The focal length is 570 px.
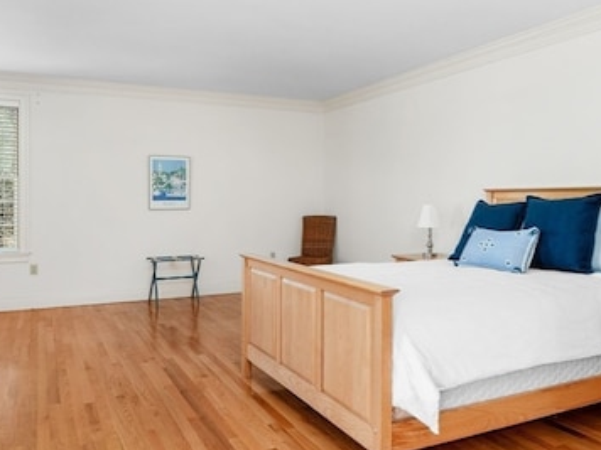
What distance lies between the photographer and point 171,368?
4.00m

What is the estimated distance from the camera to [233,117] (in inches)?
277

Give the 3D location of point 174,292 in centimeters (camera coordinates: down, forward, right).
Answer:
(80, 682, -149)

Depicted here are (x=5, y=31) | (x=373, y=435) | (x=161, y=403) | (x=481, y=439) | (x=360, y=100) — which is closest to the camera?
(x=373, y=435)

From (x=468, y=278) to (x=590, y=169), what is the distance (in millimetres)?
1605

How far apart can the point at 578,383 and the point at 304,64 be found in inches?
148

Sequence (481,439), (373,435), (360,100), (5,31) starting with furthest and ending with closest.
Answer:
(360,100) > (5,31) > (481,439) > (373,435)

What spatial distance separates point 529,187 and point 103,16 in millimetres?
3408

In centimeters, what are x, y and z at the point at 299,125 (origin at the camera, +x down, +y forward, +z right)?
(-131, 742, 0)

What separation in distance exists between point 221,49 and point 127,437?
3.29 metres

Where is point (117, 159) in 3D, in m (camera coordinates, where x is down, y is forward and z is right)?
(-0.75, 6.50, -2.07)

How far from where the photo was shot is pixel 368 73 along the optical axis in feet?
18.8

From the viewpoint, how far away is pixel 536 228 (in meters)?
3.46

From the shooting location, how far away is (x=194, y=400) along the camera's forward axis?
337 cm

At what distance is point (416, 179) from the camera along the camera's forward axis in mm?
5687

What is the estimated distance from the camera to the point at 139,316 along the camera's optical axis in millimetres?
5776

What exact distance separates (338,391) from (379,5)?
255cm

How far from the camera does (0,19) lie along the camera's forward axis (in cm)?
418

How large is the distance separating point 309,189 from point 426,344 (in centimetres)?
529

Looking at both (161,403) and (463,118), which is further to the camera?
(463,118)

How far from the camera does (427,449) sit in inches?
106

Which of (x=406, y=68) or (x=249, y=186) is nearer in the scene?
(x=406, y=68)

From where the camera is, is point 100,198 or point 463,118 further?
point 100,198
